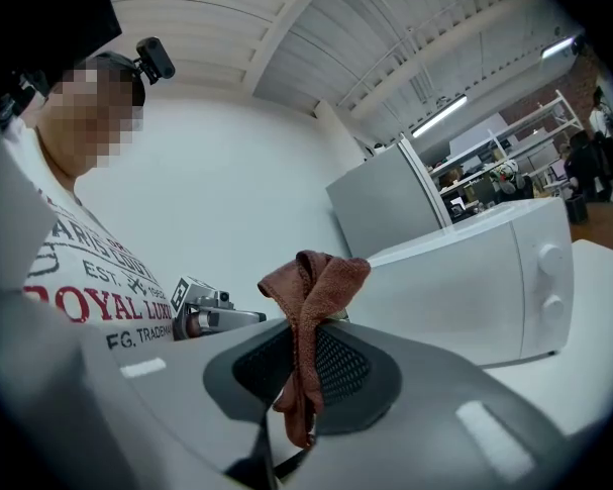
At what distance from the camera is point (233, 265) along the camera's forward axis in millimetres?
628

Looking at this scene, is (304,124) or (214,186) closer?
(214,186)

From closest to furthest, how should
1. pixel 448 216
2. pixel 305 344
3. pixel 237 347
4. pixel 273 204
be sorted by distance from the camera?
pixel 237 347
pixel 305 344
pixel 448 216
pixel 273 204

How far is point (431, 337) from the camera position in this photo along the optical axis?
211 millimetres

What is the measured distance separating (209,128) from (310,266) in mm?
1196

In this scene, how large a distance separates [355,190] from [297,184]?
15.96 inches

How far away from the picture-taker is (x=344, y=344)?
0.07 m

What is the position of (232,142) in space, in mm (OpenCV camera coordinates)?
(-477, -655, 822)

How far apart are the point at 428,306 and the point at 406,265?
3.40 inches

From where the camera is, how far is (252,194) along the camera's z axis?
0.79 m

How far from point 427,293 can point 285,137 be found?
1395mm

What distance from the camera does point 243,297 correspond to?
0.60 metres

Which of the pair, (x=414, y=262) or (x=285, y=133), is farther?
(x=285, y=133)

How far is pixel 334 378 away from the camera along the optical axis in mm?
74

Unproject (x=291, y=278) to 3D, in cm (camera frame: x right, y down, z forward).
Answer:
(-1.0, 2.3, 10.2)

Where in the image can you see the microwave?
[475,282]

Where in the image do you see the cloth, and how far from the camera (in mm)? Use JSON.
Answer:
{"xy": [310, 321], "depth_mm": 92}

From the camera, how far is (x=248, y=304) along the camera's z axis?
0.61 metres

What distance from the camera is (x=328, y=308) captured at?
9.4 cm
